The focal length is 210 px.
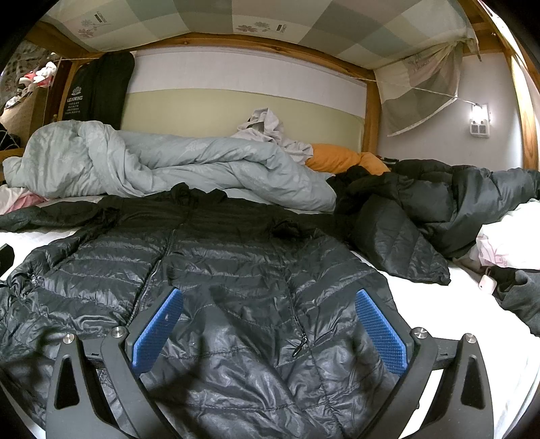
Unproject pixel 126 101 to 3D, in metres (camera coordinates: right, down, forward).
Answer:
(-0.826, -0.732, 0.816)

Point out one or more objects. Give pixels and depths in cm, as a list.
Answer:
- pale garment (270, 131): 87.4 cm

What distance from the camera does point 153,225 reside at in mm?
379

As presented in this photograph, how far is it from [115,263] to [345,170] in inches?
39.07

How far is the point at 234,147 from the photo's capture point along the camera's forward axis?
0.683 metres

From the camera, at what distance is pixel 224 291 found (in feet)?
0.693

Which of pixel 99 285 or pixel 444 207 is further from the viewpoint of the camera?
pixel 444 207

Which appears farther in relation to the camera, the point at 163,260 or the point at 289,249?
the point at 289,249

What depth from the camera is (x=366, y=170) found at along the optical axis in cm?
84.0

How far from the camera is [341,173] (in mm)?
942

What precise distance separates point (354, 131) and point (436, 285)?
1.138 metres

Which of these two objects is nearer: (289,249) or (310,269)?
(310,269)

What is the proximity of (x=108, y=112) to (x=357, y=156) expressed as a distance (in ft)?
4.611

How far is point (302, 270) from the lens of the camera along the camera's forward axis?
27.5 centimetres

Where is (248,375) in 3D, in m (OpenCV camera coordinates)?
(-0.013, 0.094, 0.108)

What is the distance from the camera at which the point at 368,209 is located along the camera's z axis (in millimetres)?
403

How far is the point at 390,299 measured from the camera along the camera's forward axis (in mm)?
164

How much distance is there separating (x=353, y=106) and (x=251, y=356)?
139.2cm
